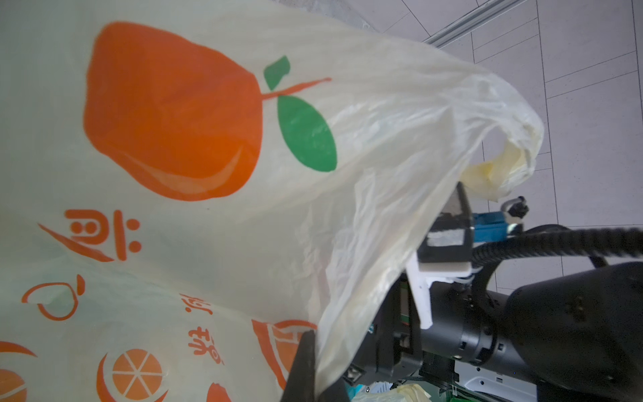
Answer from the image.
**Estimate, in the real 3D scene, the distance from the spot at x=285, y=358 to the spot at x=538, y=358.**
16.4 centimeters

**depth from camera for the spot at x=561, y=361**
13.3 centimeters

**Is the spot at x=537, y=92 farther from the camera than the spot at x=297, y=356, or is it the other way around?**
The spot at x=537, y=92

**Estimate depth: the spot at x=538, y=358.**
14.4 centimeters

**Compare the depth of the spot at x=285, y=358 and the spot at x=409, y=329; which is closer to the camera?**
The spot at x=285, y=358

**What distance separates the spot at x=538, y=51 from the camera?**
56.5 centimeters

